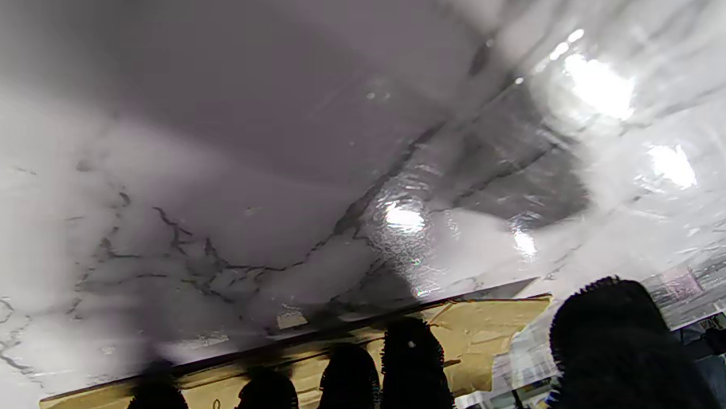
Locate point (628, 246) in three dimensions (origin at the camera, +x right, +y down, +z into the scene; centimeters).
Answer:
(10.7, 1.8, 18.8)

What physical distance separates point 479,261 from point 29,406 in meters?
0.149

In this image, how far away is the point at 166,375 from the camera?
0.120 metres

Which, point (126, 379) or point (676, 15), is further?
point (126, 379)

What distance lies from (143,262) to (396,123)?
0.053m

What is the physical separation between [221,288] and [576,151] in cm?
8.5

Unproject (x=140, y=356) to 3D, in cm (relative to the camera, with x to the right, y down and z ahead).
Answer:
(-6.5, 4.4, 11.7)

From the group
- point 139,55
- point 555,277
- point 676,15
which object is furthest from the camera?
point 555,277

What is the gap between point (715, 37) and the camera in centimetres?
8.4

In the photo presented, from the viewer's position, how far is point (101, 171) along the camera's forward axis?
2.27 inches

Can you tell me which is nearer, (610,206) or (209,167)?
(209,167)

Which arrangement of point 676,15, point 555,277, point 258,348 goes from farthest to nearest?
point 555,277, point 258,348, point 676,15

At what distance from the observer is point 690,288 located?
372 mm

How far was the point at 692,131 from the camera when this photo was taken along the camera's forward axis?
0.114 meters

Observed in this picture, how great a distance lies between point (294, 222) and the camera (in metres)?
0.085

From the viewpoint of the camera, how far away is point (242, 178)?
70mm

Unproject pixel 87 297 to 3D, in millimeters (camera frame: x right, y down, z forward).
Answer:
(-56, 19, 82)

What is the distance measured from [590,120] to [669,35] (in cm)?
1.8

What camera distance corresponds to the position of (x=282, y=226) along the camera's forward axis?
8.6 cm

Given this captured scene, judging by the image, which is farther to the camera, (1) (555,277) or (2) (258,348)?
(1) (555,277)

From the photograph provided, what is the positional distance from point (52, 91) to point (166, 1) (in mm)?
17

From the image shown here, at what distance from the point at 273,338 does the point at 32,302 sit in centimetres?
7.3

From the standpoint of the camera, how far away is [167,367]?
12.2 centimetres
